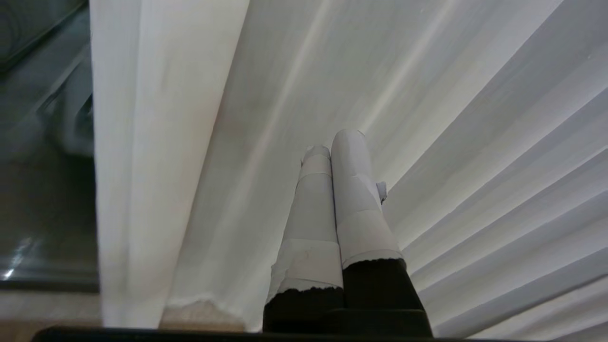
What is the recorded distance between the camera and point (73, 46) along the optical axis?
1763mm

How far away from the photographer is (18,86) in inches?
57.99

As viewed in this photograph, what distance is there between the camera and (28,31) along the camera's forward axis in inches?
60.16

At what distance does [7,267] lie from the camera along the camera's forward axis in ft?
3.167

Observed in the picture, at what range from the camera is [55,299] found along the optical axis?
986 mm

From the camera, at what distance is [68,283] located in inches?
39.61

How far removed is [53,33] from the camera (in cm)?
172.9

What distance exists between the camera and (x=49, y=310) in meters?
0.963

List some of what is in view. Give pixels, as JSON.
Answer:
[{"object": "cream pleated fabric curtains", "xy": [190, 190]}]

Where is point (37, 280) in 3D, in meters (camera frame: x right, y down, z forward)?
(-0.873, 0.341, 0.975)

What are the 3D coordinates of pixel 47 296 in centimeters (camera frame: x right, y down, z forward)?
(-84.6, 39.4, 98.2)
